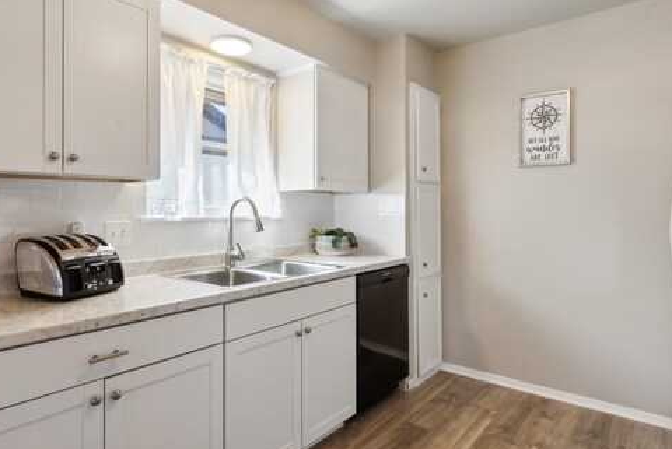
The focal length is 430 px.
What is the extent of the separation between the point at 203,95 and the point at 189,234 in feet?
2.56

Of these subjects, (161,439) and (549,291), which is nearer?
(161,439)

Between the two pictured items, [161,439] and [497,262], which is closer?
[161,439]

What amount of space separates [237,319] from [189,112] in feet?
3.92

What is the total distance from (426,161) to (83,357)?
2.50 meters

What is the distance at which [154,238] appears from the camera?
206cm

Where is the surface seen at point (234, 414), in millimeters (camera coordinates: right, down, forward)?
(-407, 748, 1681)

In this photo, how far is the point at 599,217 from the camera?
9.00 ft

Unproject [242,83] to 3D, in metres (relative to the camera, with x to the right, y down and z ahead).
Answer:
(-0.58, -0.87, 2.53)

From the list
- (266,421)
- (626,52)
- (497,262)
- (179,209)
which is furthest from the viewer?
(497,262)

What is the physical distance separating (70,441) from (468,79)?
3.15 metres

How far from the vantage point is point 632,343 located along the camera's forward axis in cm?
269

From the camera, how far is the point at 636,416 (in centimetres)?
267

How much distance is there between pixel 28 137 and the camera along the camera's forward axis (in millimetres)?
1328

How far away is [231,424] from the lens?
5.47 ft

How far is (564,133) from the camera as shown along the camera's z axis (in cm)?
282

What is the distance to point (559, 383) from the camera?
2.92 metres

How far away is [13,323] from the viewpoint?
1121 millimetres

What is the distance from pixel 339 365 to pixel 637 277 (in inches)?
71.7

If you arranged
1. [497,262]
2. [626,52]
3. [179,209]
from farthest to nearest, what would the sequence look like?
[497,262], [626,52], [179,209]

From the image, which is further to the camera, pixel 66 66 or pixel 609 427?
pixel 609 427

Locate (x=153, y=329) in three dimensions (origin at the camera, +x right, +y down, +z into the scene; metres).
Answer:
(-0.61, 0.35, 1.38)

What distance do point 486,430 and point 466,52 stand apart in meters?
2.52
